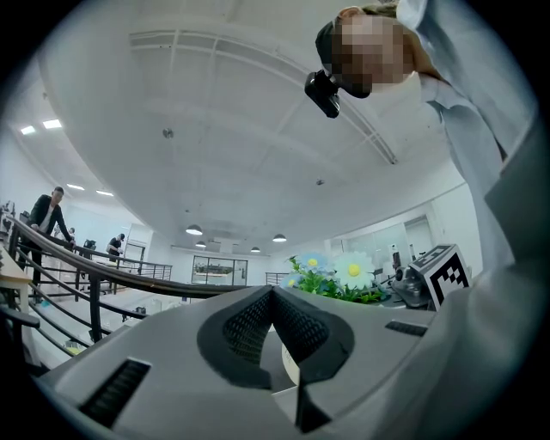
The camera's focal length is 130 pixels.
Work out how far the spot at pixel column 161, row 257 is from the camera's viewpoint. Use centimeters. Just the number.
459.3
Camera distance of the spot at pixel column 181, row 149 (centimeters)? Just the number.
244.7
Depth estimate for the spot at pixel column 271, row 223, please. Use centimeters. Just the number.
625.6
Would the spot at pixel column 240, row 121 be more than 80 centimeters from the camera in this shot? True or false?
true
